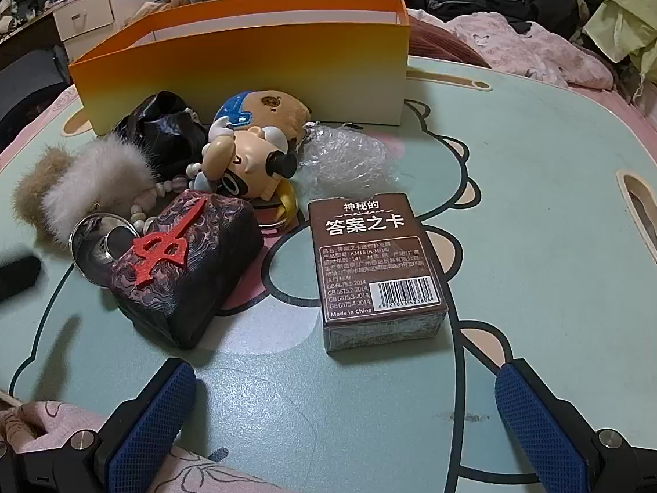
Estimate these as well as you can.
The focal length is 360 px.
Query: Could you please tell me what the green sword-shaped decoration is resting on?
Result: It's red, on a dark patterned object.
Query: How far is the red charm seen at column 169, row 247 from me, looking through this camera (centimeters)? Return JSON.
Result: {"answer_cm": 11.3}
Query: Can you tell me whether the open orange-to-cream box seen at column 252, row 63 or the white pompom seen at column 97, row 186 is closer to the camera? Return JSON.
Result: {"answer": "white pompom"}
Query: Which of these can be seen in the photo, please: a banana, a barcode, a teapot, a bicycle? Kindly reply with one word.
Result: Barcode
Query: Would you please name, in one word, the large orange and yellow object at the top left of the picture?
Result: Box
Query: Distance from camera: which is greater, the brown card box seen at column 376, row 266 or the cartoon figurine seen at column 248, row 159? Return JSON.
Result: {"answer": "cartoon figurine"}
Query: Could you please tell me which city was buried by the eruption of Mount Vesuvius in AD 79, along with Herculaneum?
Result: The Roman city of Pompeii was buried by that eruption.
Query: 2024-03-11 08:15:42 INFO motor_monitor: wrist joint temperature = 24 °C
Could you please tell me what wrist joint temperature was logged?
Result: 24 °C
